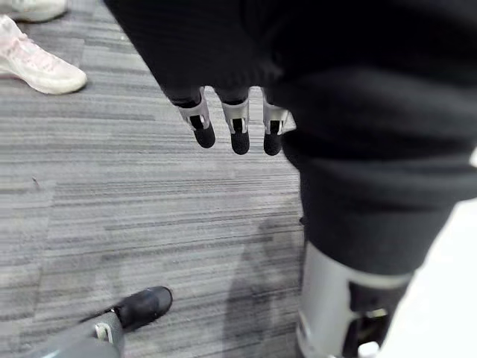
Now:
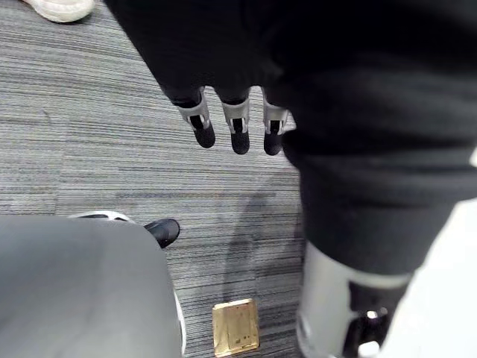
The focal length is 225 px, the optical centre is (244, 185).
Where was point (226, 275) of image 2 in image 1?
[225, 341]
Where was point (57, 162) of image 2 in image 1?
[44, 229]
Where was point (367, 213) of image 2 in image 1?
on the gripper
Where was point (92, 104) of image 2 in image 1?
[80, 166]
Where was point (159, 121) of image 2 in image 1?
[146, 174]
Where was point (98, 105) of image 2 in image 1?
[85, 167]
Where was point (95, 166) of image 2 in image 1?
[80, 229]
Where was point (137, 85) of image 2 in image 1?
[124, 143]
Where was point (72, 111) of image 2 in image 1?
[60, 175]
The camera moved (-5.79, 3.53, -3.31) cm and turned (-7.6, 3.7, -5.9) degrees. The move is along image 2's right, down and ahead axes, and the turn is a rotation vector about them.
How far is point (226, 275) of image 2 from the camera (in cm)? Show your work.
Match in image 1: (225, 341)
Lens distortion: small
Without the rotation = (225, 341) rotated by (7.6, -3.7, 5.9) degrees = (199, 298)
Shift in x = 199 - 226 = -27 px
Pixels from centre = 199 - 244 = -45 px
Depth = (focal length * move right - pixels from centre * move ahead) / shift = (225 * (-5.79) - (-45) * (-3.31)) / (-27) = (-1302.75 - 148.95) / (-27) = -1451.7 / (-27) = 53.8 cm
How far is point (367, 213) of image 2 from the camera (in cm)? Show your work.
Match in image 1: it moves with the camera, so can't triangulate
Estimated depth ≈ 6.1 cm
